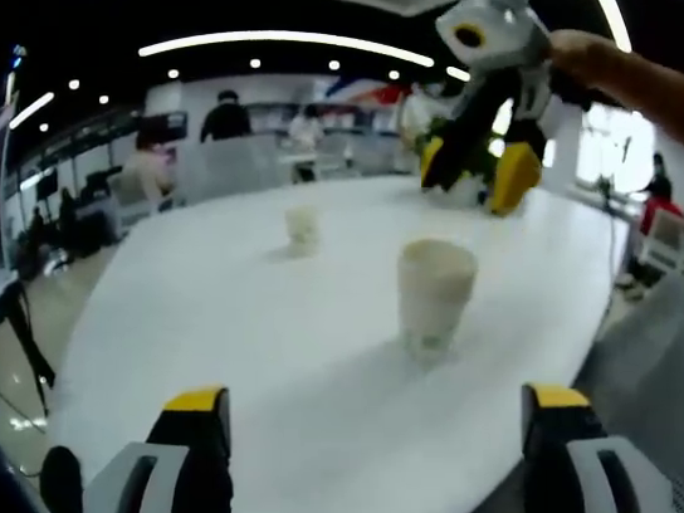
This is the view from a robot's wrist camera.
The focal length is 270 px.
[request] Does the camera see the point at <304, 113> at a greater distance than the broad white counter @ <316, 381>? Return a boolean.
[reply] true
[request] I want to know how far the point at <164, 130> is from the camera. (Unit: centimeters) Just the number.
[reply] 215.4
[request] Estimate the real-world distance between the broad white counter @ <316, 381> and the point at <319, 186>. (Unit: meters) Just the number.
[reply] 1.008
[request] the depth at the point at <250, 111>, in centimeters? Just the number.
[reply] 432.5
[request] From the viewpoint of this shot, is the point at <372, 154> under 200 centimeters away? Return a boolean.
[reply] false
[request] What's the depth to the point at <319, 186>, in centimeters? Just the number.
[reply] 114.5
